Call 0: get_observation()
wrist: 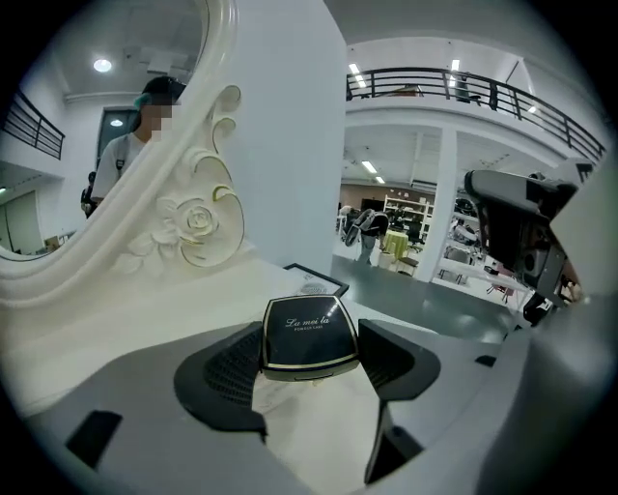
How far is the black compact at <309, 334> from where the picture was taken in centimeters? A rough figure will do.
Approx. 9 cm
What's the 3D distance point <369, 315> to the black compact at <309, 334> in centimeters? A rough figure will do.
Approx. 25 cm
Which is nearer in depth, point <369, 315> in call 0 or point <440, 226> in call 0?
Point <369, 315> in call 0
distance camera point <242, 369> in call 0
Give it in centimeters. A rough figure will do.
Approx. 7 cm
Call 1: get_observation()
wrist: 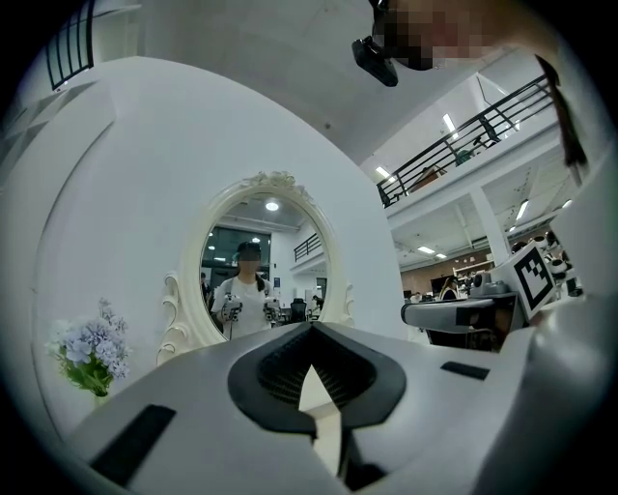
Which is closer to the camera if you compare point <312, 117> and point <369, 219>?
Point <369, 219>
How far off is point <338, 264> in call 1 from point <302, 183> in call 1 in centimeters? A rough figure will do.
Approx. 41 cm
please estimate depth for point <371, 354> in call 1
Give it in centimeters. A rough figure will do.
Approx. 6 cm
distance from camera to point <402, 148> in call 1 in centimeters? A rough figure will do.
Approx. 337 cm
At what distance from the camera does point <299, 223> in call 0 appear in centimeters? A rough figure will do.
Approx. 47 cm
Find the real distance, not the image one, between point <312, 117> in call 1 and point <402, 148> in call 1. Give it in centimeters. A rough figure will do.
Approx. 275 cm
